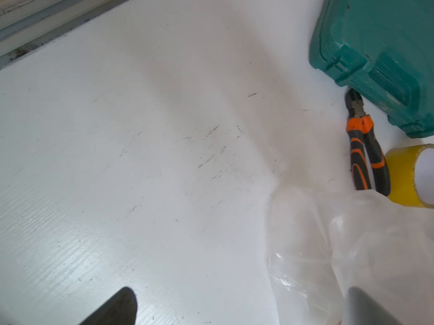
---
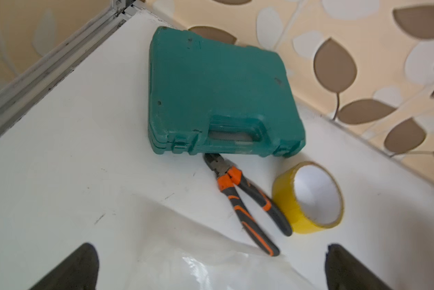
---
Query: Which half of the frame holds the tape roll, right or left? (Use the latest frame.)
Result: right
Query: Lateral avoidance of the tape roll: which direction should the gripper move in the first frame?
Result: left
